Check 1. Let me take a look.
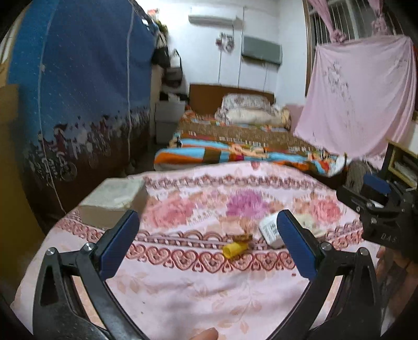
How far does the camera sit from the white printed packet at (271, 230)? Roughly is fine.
approximately 0.18m
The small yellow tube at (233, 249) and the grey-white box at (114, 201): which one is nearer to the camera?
the small yellow tube
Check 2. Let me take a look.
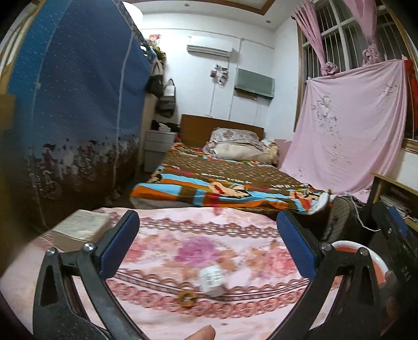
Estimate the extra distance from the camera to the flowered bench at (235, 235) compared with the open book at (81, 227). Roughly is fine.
approximately 0.09m
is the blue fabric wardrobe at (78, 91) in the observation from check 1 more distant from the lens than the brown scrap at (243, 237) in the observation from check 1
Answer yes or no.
yes
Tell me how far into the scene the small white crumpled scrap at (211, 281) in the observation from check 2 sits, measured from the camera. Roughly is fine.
approximately 0.18m
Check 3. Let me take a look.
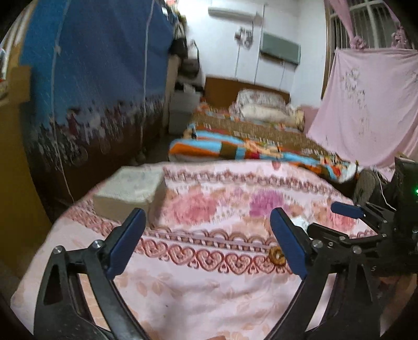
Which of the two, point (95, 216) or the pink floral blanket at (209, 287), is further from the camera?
point (95, 216)
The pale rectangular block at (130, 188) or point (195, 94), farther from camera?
point (195, 94)
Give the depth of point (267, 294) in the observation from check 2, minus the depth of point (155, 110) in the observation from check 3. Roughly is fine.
-1.22m
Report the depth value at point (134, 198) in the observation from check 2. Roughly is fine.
approximately 0.60m
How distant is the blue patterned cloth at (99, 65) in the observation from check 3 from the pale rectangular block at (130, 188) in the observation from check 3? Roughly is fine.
approximately 0.70m
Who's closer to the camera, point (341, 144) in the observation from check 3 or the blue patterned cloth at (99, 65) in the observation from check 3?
the blue patterned cloth at (99, 65) in the observation from check 3
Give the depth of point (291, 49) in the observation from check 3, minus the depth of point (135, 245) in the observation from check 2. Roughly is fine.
1.60m
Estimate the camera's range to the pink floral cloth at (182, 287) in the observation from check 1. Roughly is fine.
approximately 0.12m
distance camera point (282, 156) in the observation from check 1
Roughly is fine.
approximately 0.91m
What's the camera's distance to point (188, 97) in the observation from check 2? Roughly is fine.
approximately 2.47m
